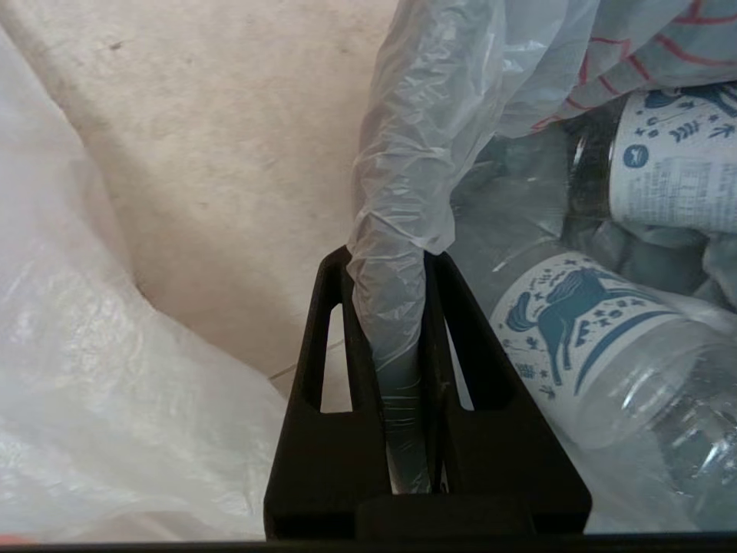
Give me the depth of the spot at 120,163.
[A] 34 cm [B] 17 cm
A
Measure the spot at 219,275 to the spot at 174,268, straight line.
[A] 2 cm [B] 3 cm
B
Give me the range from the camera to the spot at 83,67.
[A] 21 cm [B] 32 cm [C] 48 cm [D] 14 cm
B
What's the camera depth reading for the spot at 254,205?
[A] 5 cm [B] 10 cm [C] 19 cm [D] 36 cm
D
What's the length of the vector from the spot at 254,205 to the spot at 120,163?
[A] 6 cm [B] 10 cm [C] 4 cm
B
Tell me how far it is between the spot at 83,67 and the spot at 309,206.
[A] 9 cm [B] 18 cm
B
